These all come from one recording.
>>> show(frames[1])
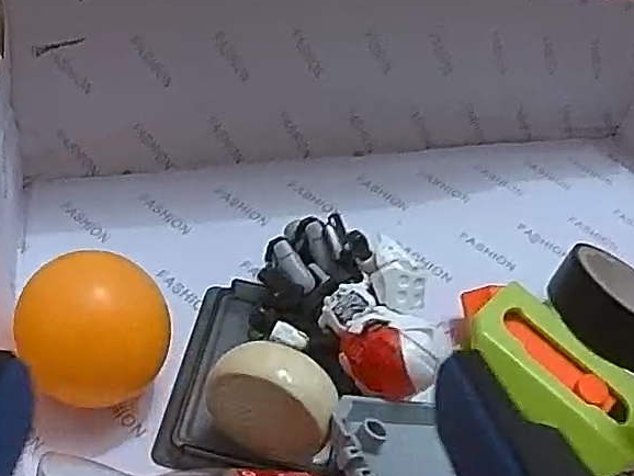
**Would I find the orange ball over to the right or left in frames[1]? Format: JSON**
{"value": "left"}

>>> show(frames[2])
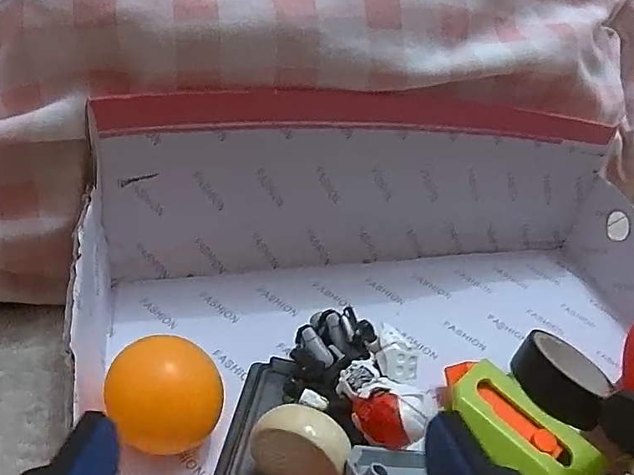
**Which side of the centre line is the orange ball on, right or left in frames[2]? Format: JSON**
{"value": "left"}

